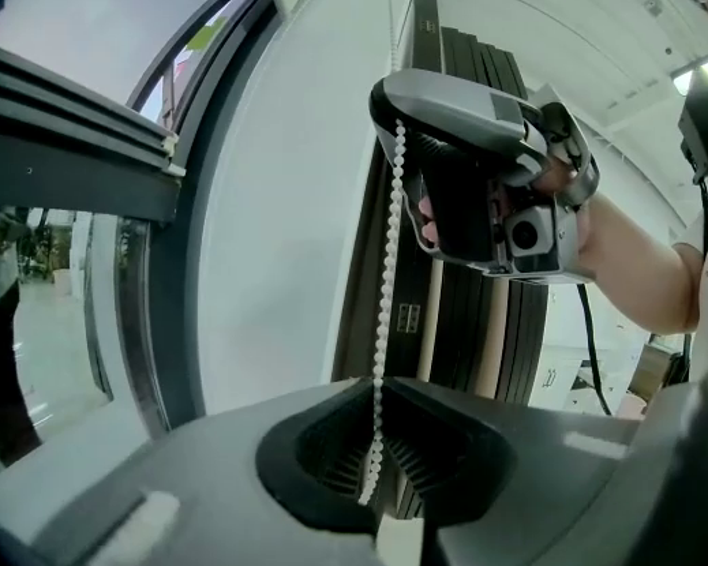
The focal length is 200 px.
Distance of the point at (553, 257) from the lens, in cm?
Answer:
I'd estimate 9 cm.
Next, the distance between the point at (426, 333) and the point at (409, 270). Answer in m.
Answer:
Somewhere around 0.12 m.
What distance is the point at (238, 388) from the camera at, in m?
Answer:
0.34 m from the camera.
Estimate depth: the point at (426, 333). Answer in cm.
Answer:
Roughly 35 cm from the viewpoint.
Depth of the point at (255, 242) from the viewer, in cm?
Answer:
30 cm.
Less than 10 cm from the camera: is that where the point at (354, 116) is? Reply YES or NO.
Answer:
NO
